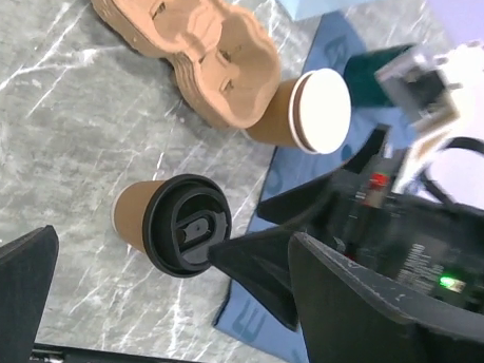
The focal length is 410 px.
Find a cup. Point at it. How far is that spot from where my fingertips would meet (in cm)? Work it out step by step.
Where the fingertips would meet: at (170, 240), depth: about 14.9 cm
Cup: at (175, 217), depth: about 32.8 cm
Ahead = object depth - fingertip depth = 32.8 - 14.9 = 17.9 cm
Right of the fingertips: about -0.3 cm
Down from the fingertips: about 0.3 cm
Straight-line distance = sqrt(ahead^2 + right^2 + down^2) = sqrt(17.9^2 + (-0.3)^2 + 0.3^2) = 17.9 cm
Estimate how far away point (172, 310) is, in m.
0.469
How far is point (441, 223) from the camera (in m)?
0.226
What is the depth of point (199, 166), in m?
0.473
